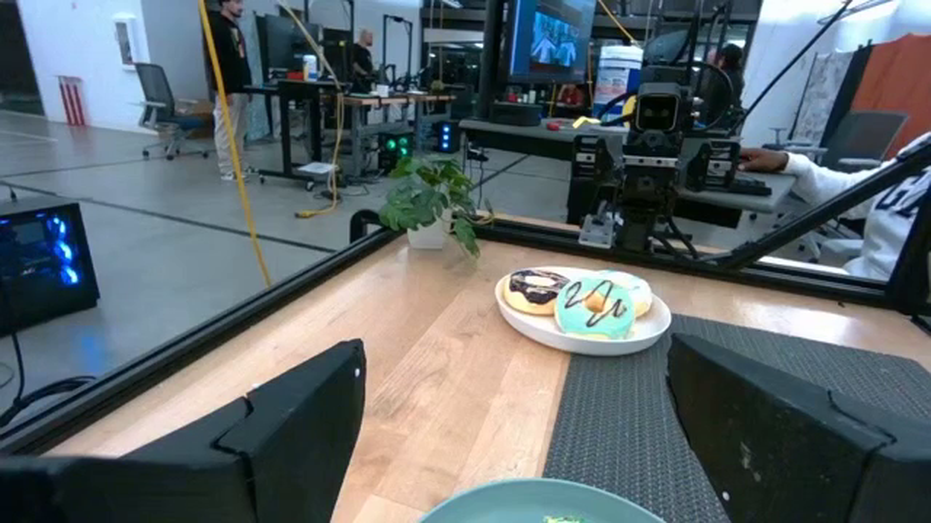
**Guess how far the round white plate seen at (582, 345) is from the lens.**
0.457 m

**Which direction, left or right, aligns the end effector with the round white plate seen at (582, 345)?**
right

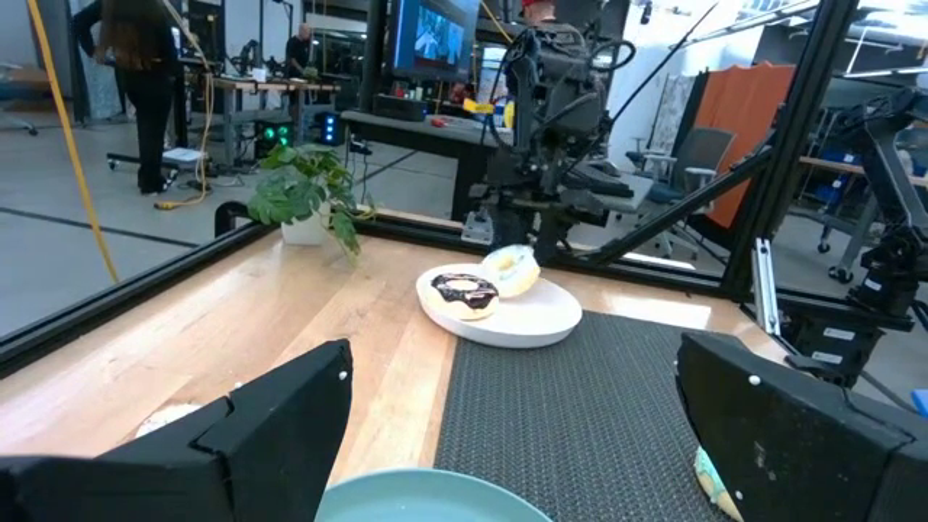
**Guess how far the chocolate donut seen at (464, 292) is from the lens.**
0.526 m

**Which direction, left or right, aligns the end effector with the chocolate donut seen at (464, 292)?**
left

